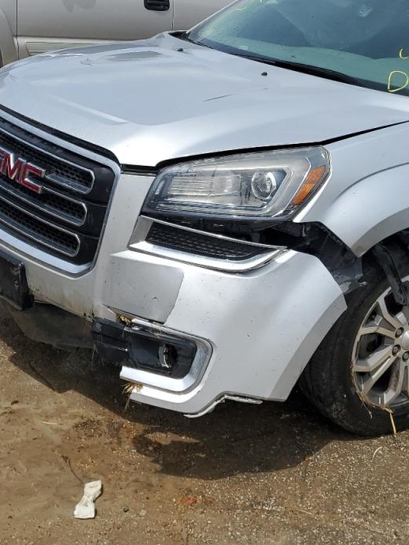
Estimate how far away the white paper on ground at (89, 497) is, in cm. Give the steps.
Opposite edges: (93, 480), (82, 519)
Actual size ≈ 13.0 cm
Apparent size = sqrt((93 - 82)^2 + (519 - 480)^2) = 41 px
Focal length ≈ 860 px
Distance = focal length * actual size / apparent size = 860 * 13.0 / 41 = 272.7 cm
